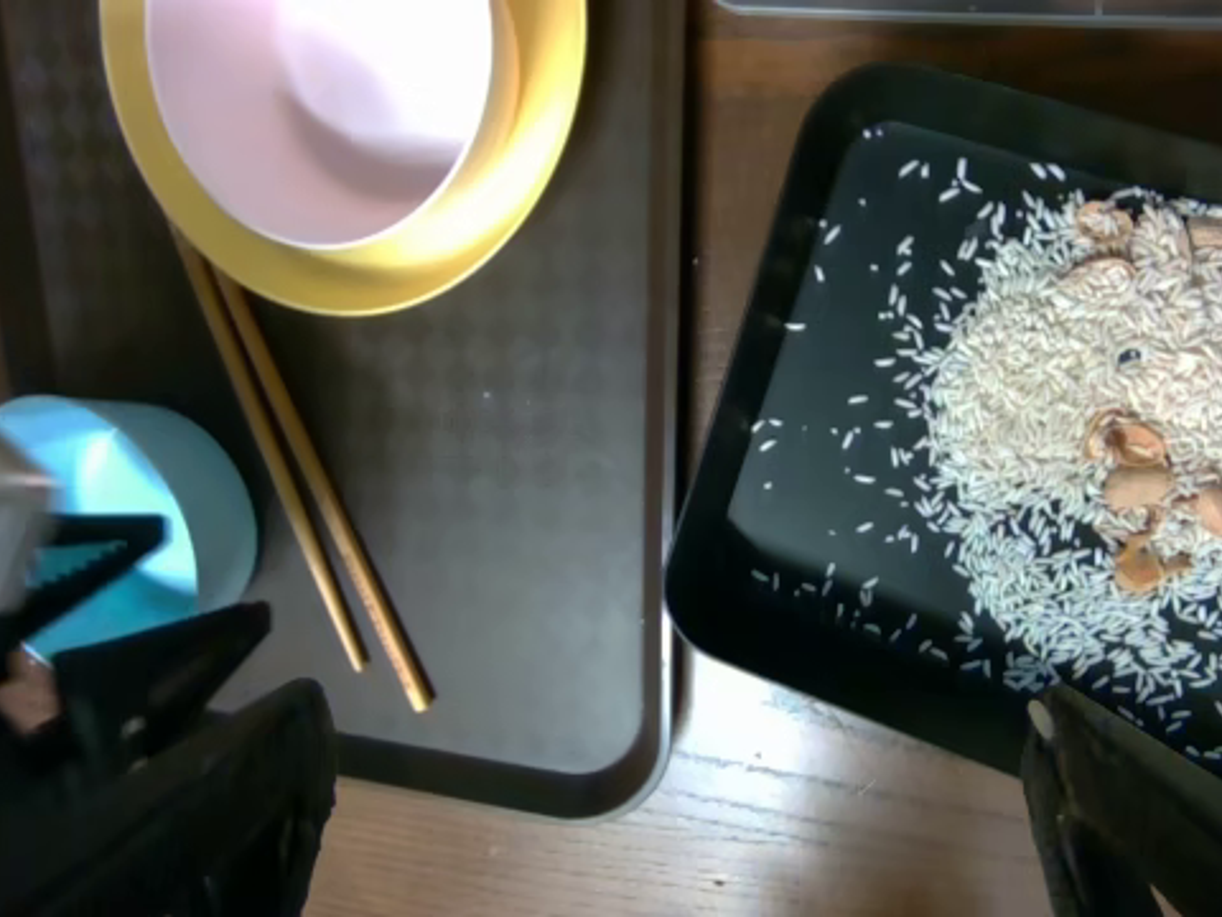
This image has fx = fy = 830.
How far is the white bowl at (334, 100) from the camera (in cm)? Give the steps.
Actual span ≈ 11.4 cm
Opposite edges: (164, 124), (510, 124)
Span in pixels = 510 − 164 = 346 px
Distance = focal length × actual span / span in pixels = 830 × 11.4 / 346 = 27.3 cm
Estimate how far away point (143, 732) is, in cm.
25.2
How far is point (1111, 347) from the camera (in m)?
0.250
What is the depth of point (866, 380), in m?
0.276
